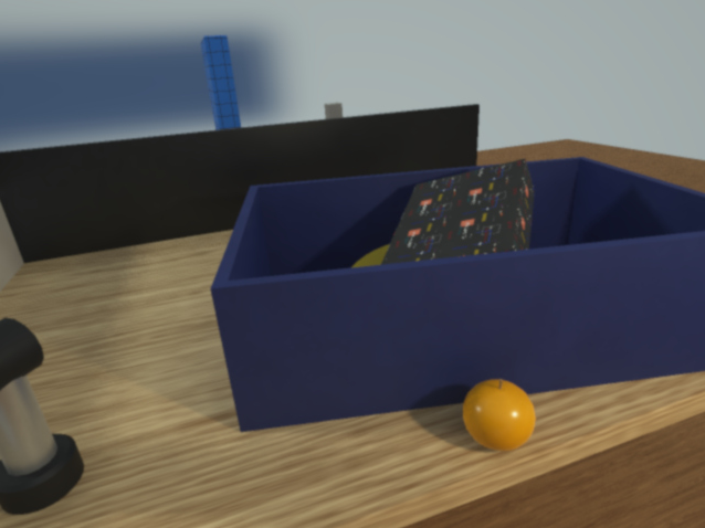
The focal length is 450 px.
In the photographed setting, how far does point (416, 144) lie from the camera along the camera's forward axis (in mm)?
1182

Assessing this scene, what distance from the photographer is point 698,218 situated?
0.574m

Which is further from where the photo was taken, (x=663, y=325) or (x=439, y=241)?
(x=439, y=241)

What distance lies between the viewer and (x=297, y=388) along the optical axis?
46.3 cm

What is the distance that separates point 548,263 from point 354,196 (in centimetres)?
41.3

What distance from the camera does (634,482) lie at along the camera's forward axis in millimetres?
1226

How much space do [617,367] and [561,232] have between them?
1.363 feet

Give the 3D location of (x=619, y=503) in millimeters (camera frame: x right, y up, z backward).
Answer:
(692, -620, -1172)

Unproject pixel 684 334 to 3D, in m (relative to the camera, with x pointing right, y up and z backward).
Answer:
(0.363, -0.077, -0.495)

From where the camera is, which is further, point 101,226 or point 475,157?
point 475,157

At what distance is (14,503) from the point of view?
39.0 centimetres

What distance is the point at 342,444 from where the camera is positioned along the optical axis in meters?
0.453

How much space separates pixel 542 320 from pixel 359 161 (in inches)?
30.46

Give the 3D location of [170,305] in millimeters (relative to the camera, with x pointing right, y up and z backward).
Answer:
(-304, -69, -754)

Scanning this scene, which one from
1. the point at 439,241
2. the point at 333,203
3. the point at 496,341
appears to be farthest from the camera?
the point at 333,203

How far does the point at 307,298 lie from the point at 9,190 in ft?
2.771

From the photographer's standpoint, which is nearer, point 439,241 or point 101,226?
point 439,241

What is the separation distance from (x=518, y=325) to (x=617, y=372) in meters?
0.144

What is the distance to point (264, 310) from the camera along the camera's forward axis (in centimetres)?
42.4

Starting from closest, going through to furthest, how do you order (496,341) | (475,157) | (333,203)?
(496,341)
(333,203)
(475,157)

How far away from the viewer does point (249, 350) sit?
0.439 meters

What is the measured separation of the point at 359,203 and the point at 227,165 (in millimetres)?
411

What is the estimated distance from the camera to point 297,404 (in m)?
0.471
